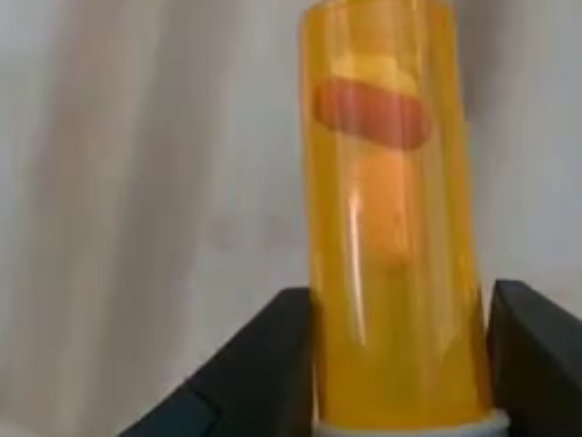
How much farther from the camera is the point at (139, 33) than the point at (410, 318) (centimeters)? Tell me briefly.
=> 25.8 centimeters farther.
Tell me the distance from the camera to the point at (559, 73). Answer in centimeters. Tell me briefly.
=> It's 32.9 centimeters away.
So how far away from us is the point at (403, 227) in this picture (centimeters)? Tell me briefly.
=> I'd say 9.7 centimeters.
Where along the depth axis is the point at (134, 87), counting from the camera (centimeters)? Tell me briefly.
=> It's 35.1 centimeters away.
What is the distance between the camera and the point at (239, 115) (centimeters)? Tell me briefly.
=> Its depth is about 34.6 centimeters.
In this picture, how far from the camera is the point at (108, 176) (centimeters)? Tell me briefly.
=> 35.3 centimeters, roughly.
